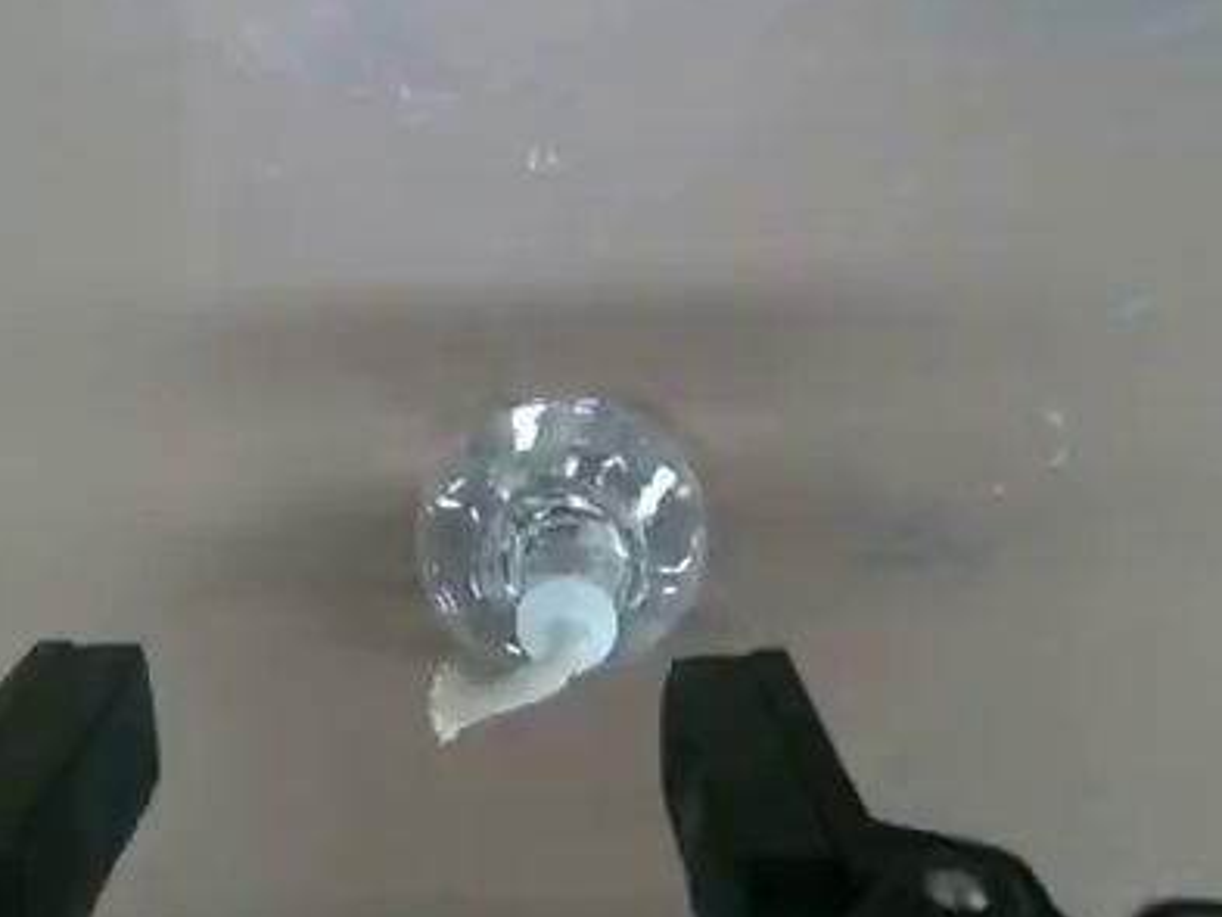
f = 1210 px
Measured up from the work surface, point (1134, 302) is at 0.0 cm.
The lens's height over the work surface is 35.2 cm.
